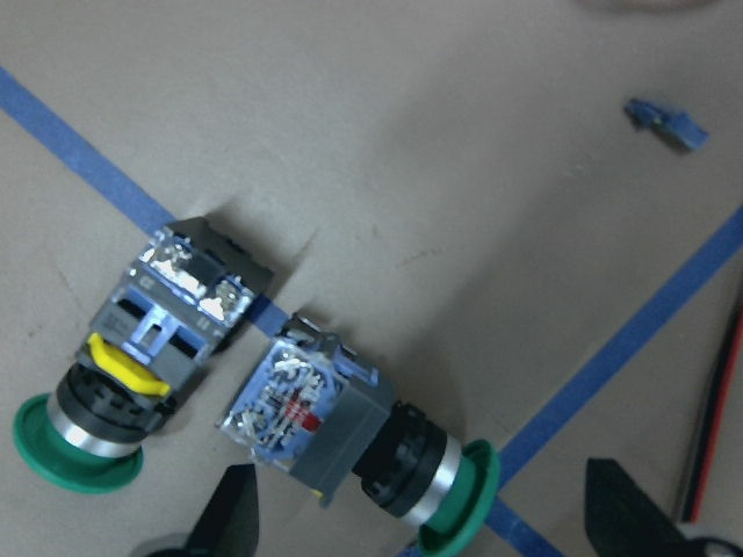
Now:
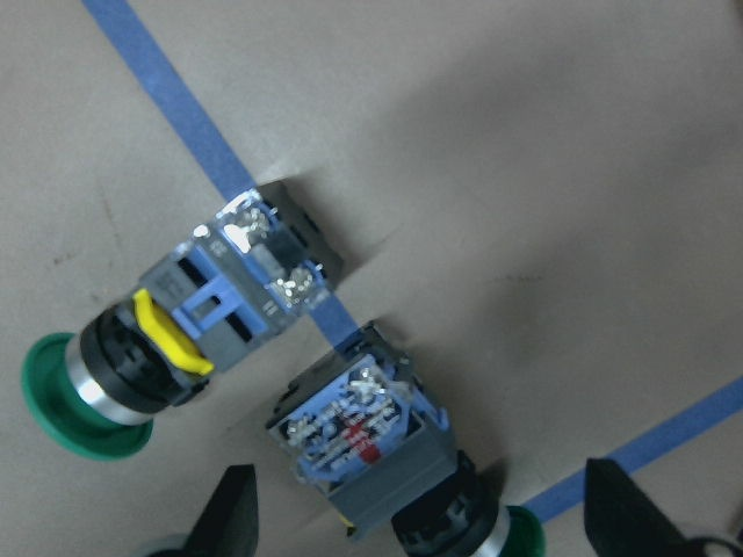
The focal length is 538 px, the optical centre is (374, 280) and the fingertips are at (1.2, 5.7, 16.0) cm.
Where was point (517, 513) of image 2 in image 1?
[476, 447]
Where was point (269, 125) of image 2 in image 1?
[182, 172]
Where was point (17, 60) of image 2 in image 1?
out of view
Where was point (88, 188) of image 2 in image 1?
[43, 264]
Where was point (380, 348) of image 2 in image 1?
[300, 331]
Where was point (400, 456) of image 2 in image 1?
[335, 416]
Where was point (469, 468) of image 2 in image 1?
[416, 416]
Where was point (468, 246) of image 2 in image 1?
[381, 236]
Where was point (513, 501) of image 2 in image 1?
[475, 443]
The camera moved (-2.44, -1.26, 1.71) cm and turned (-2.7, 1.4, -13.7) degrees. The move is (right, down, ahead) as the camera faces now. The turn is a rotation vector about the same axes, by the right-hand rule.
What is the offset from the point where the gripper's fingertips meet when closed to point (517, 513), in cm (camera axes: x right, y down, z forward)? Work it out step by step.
Same point in image 1: (476, 447)
Lens distortion: small
Corrected for the turn = (476, 447) rotated by (2.7, -1.4, 13.7) degrees = (423, 437)
Shift in x = 423 - 517 = -94 px
Pixels from centre = 423 - 374 = 49 px
Depth = (focal length * move right - pixels from centre * move ahead) / shift = (538 * (-2.44) - 49 * 1.71) / (-94) = (-1312.72 - 83.79) / (-94) = -1396.51 / (-94) = 14.9 cm
Right of the camera = (x - centre x) * depth / focal length = (517 - 374) * 14.9 / 538 = 4.0 cm
Down from the camera = (y - centre y) * depth / focal length = (513 - 280) * 14.9 / 538 = 6.5 cm
From the fingertips = (right, down, depth) - fingertips = (4.0, 6.5, 14.9) - (1.2, 5.7, 16.0) = (2.8, 0.8, -1.1) cm
Would the fingertips close on that exact spot? maybe
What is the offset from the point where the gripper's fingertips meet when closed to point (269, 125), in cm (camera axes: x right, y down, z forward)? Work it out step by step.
Same point in image 1: (182, 172)
Lens distortion: small
Corrected for the turn = (182, 172) rotated by (2.7, -1.4, 13.7) degrees = (200, 99)
Shift in x = 200 - 269 = -69 px
Pixels from centre = 200 - 374 = -174 px
Depth = (focal length * move right - pixels from centre * move ahead) / shift = (538 * (-2.44) - (-174) * 1.71) / (-69) = (-1312.72 - (-297.54)) / (-69) = -1015.18 / (-69) = 14.7 cm
Right of the camera = (x - centre x) * depth / focal length = (269 - 374) * 14.7 / 538 = -2.9 cm
Down from the camera = (y - centre y) * depth / focal length = (125 - 280) * 14.7 / 538 = -4.2 cm
From the fingertips = (right, down, depth) - fingertips = (-2.9, -4.2, 14.7) - (1.2, 5.7, 16.0) = (-4.1, -9.9, -1.3) cm
Would the fingertips close on that exact spot? no
